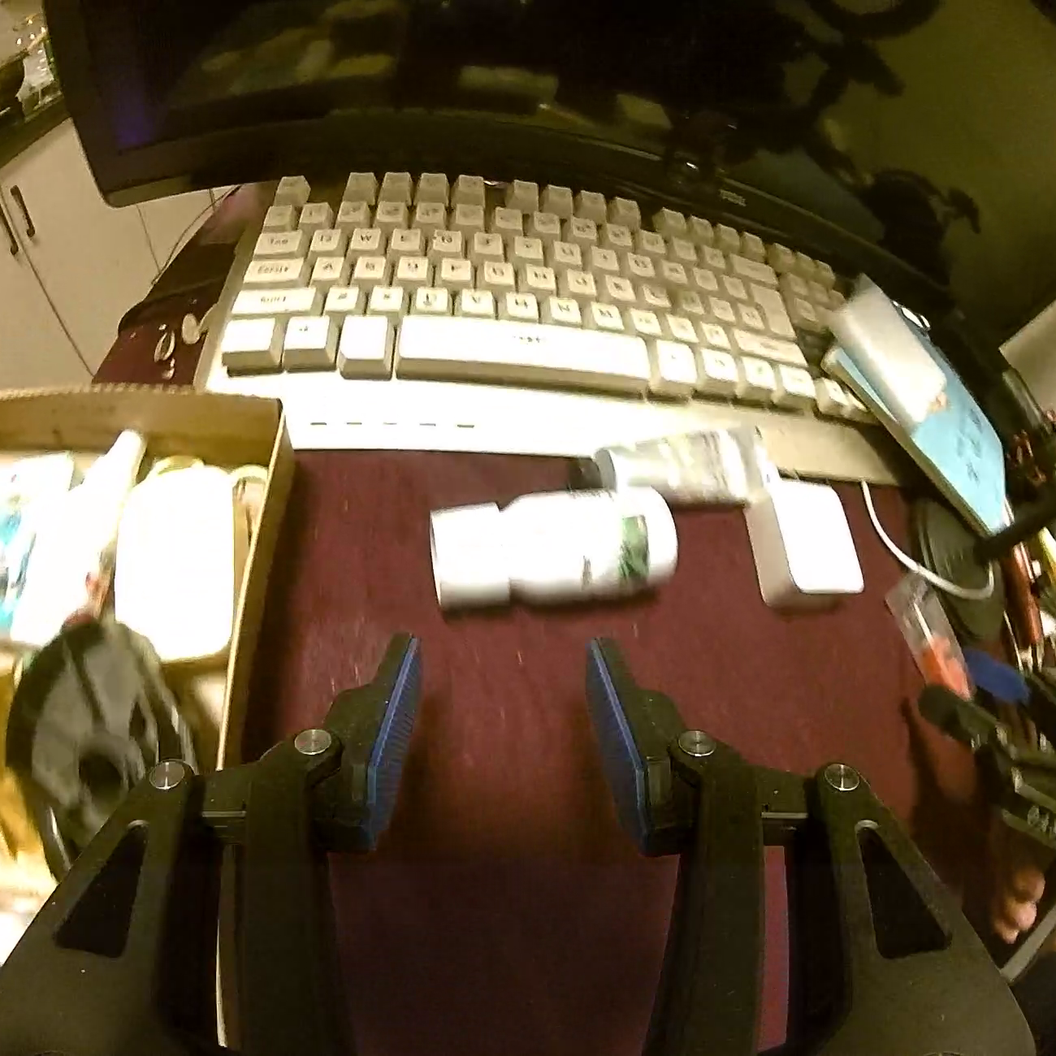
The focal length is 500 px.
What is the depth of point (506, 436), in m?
0.197
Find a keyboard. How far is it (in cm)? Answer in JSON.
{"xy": [414, 313], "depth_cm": 18.8}
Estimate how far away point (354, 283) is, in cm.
18.9
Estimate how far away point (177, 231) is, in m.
1.006
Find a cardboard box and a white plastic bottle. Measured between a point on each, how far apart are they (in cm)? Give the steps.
Cardboard box: pixel (202, 423), depth: about 15.6 cm
White plastic bottle: pixel (554, 544), depth: about 15.1 cm
Gap in the image plane: about 13.2 cm
Depth gap = 15.6 - 15.1 = 0.5 cm
Total distance = sqrt(gap in the image plane^2 + depth gap^2) = sqrt(13.2^2 + 0.5^2) = 13.2 cm
